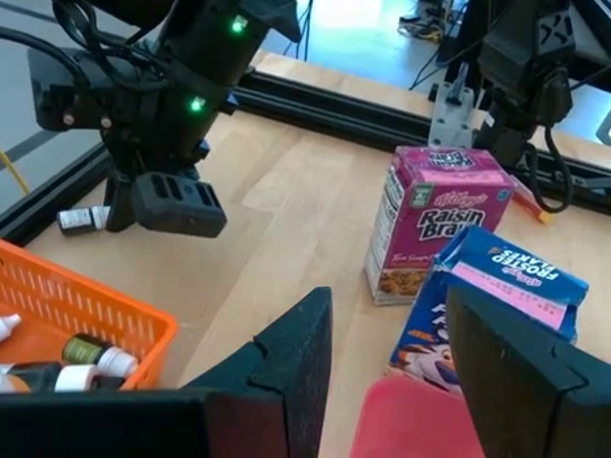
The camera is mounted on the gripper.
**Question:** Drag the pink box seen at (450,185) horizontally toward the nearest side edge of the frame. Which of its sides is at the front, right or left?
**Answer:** right

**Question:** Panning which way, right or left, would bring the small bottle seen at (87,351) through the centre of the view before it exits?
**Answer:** left

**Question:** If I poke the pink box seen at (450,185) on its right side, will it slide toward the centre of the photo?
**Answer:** yes

